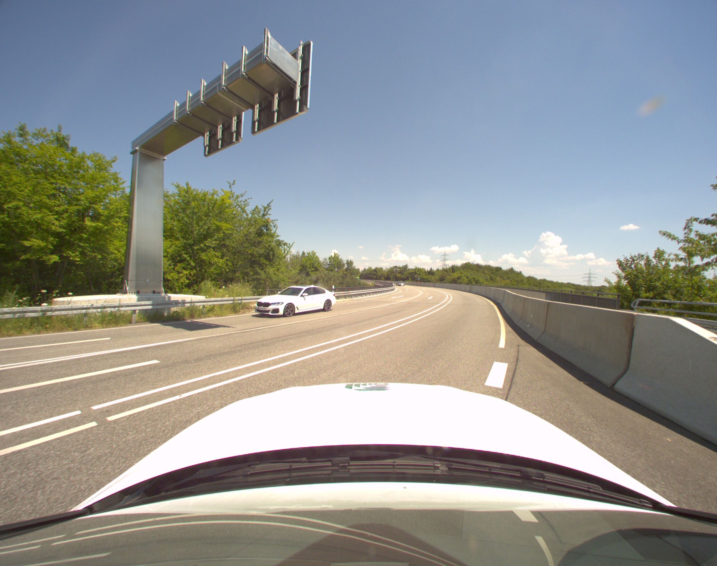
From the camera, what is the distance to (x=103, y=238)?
12.4 meters

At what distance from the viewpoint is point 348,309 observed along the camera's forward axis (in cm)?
1676

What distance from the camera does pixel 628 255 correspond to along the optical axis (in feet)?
41.6

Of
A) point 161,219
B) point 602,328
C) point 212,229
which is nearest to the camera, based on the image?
point 602,328

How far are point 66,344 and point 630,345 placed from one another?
40.4 ft

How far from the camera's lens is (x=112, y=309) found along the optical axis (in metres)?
10.1

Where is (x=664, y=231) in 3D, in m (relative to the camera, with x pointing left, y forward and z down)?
(-10.04, 8.96, -1.65)

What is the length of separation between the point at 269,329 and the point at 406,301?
16.3m

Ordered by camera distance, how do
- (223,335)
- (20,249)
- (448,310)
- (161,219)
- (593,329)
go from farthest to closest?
(448,310), (161,219), (20,249), (223,335), (593,329)

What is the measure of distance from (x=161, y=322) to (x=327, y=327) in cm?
754

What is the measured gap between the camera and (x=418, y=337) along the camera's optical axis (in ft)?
26.3

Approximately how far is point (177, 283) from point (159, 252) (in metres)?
5.87

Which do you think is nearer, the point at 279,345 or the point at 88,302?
the point at 279,345

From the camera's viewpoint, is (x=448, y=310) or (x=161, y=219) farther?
(x=448, y=310)

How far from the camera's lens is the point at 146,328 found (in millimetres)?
9935

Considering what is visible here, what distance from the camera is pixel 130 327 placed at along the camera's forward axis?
1013cm

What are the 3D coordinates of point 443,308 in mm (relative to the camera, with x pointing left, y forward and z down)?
(-5362, 17945, 1763)

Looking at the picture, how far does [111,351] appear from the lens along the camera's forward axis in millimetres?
6308

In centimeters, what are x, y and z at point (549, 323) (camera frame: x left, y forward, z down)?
(-491, 708, 111)

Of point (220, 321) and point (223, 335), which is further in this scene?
point (220, 321)

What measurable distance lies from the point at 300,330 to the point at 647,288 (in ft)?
49.6

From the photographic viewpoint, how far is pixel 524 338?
783 cm

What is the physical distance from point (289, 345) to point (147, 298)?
9583mm
